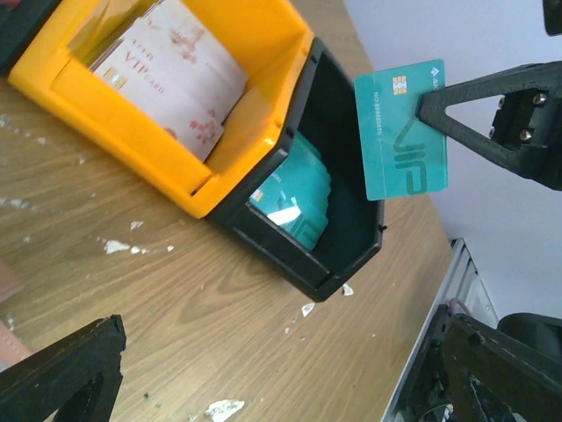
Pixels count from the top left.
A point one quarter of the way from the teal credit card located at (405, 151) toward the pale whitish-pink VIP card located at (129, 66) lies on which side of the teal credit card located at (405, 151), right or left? left
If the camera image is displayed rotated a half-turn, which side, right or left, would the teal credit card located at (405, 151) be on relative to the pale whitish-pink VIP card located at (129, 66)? left
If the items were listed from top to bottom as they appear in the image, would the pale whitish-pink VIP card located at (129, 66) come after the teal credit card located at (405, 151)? no
